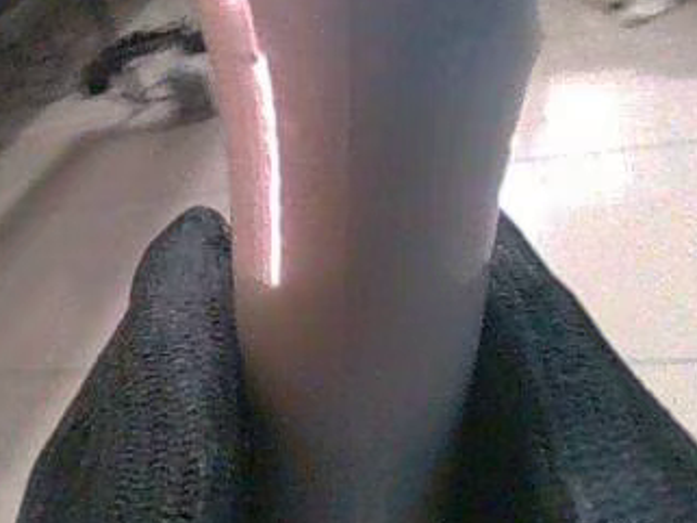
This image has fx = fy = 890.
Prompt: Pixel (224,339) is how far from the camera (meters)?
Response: 0.070m

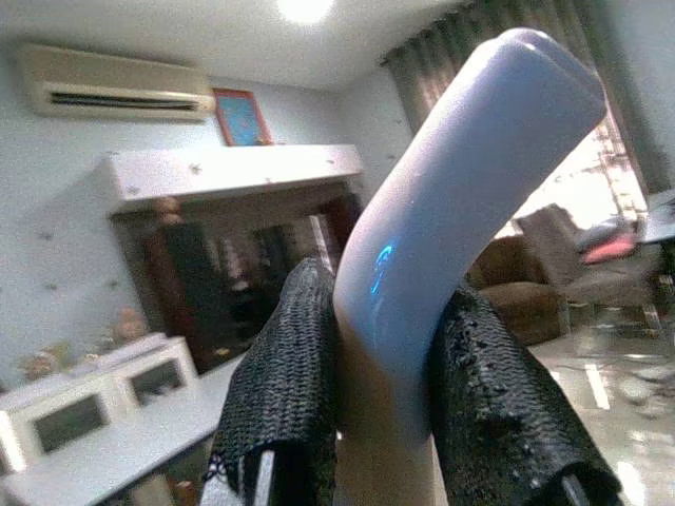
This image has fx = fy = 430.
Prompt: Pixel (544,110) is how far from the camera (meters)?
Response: 0.068m

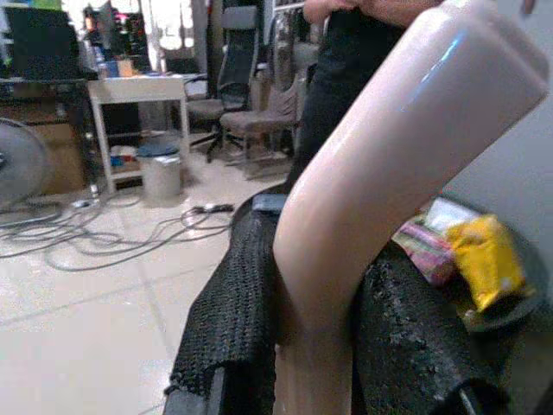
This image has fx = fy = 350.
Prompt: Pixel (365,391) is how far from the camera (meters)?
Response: 0.068m

